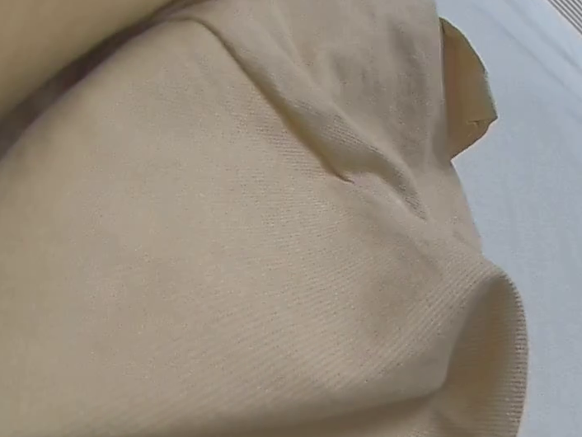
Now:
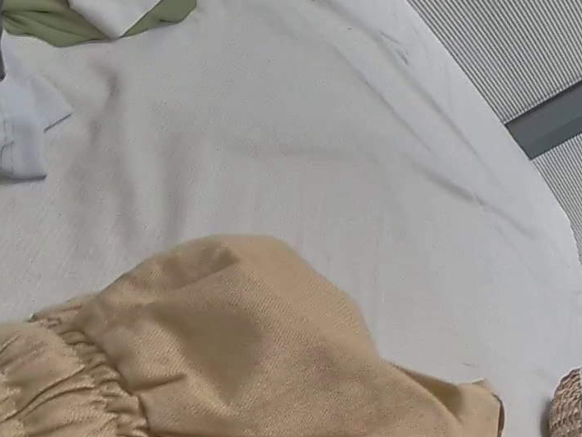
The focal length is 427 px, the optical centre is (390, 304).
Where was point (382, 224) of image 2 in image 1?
[567, 179]
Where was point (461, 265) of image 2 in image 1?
out of view
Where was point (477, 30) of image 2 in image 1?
out of view
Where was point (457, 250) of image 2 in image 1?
out of view
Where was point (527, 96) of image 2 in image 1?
out of view
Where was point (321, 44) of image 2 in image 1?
[457, 1]
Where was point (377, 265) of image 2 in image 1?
[574, 223]
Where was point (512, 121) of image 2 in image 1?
out of view
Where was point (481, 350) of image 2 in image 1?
out of view
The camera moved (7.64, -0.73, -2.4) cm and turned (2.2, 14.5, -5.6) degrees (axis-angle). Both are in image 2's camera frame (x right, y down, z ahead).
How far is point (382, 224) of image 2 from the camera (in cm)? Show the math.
Match in image 1: (567, 179)
Lens distortion: too large to triangulate
Depth by eye ~ 39.9 cm
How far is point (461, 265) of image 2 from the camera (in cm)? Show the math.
Match in image 1: out of view, so can't triangulate
Depth by eye ~ 51.3 cm
